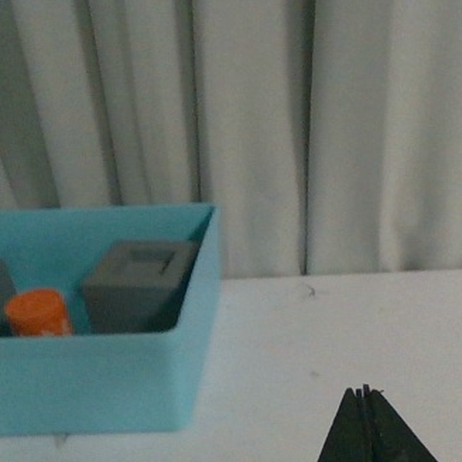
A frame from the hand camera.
How far forward of the tool tip is the orange cylinder, along the tool axis? -> 30.7 centimeters.
gripper to the orange cylinder: go left or go right? -> Left.
